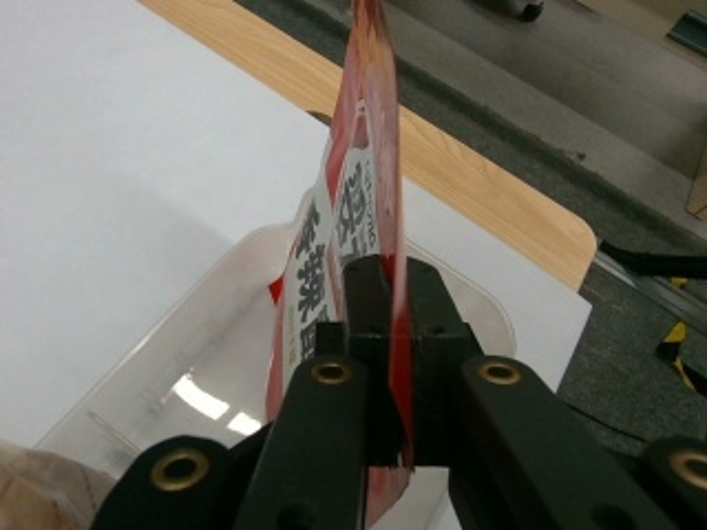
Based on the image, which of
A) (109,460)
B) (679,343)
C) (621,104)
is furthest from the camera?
(621,104)

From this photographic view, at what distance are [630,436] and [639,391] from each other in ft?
0.356

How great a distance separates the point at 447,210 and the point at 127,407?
251 mm

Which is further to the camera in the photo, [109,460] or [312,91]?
[312,91]

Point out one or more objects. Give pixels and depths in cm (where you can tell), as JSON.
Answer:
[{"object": "container", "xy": [210, 321], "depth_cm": 27.4}, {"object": "thin red packet", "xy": [363, 166]}]

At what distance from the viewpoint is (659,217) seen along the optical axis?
129.7cm

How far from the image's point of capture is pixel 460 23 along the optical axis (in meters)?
1.557

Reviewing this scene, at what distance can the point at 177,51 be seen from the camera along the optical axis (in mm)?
391

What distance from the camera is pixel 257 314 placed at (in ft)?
0.964

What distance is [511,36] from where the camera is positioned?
1.574 metres

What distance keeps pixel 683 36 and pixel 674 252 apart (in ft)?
1.688

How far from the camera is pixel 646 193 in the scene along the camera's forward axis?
1332mm

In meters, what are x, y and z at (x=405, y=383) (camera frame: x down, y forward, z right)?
(0.019, 0.078, 0.008)

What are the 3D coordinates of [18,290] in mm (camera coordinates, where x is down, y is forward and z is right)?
(15, 271, -193)

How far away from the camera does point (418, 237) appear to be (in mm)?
348

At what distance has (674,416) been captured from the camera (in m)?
1.035

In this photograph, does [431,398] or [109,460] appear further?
[109,460]

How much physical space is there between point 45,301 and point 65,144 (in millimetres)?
119
